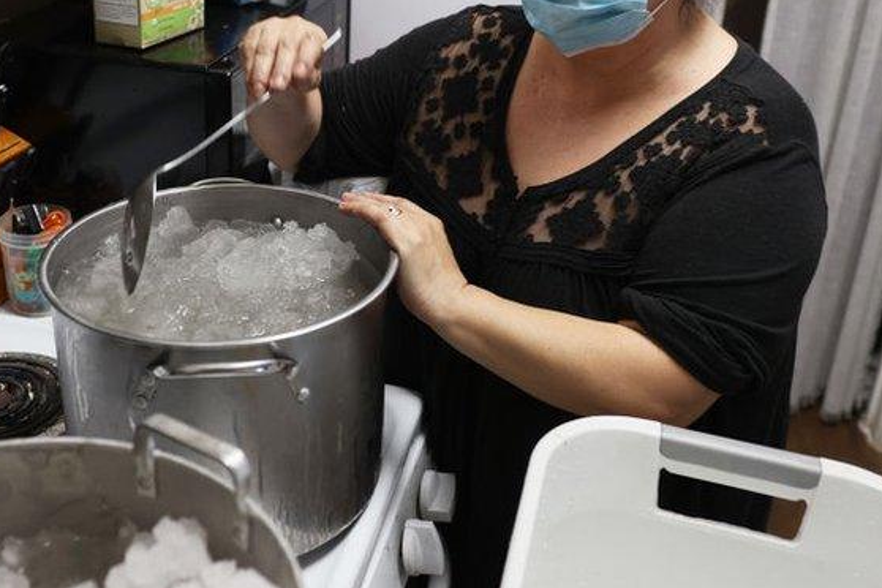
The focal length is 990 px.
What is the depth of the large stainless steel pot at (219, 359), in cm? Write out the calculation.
Edge pixels: (300, 187), (300, 559)
Physical size ≈ 28.0 cm
Size in pixels = 559 − 187 = 372 px
Depth = focal length × physical size / size in pixels = 990 × 28.0 / 372 = 74.5 cm
